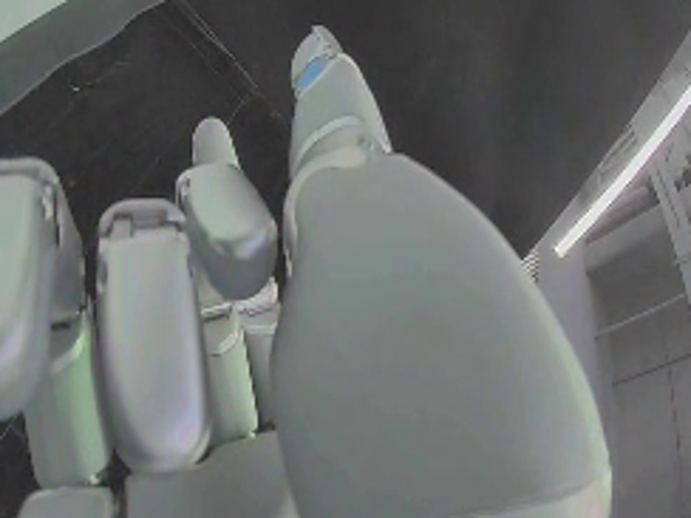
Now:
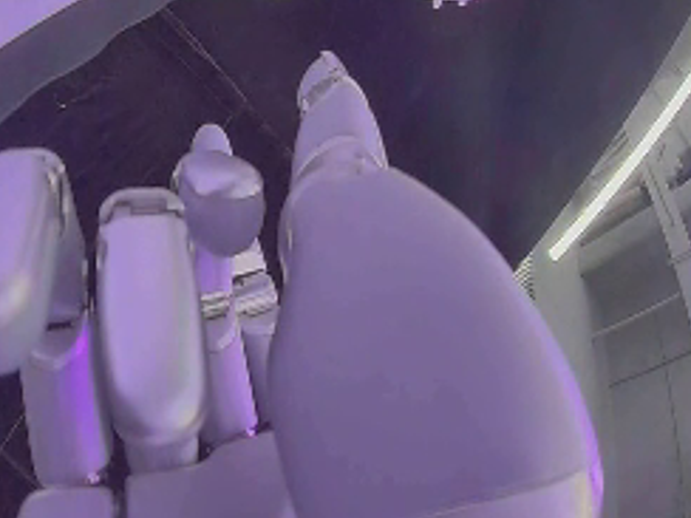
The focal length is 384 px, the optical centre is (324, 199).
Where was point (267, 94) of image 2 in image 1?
[276, 85]
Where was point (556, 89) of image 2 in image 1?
[563, 84]
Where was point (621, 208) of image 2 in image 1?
[627, 206]
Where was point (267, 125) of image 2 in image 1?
[277, 113]
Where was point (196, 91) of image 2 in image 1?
[206, 78]
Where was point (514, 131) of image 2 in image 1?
[521, 125]
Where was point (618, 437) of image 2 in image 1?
[620, 435]
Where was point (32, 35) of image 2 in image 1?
[57, 14]
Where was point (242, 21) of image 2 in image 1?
[253, 9]
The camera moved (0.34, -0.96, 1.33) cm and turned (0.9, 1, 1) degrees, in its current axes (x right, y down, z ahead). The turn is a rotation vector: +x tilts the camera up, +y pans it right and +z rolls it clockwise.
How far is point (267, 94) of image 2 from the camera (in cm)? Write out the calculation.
Same point in image 1: (276, 85)
Lens distortion: too large to triangulate
Estimated depth ≈ 98.6 cm
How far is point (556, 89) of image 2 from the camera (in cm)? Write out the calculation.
Same point in image 1: (563, 84)
Lens distortion: too large to triangulate
Estimated depth ≈ 91.3 cm
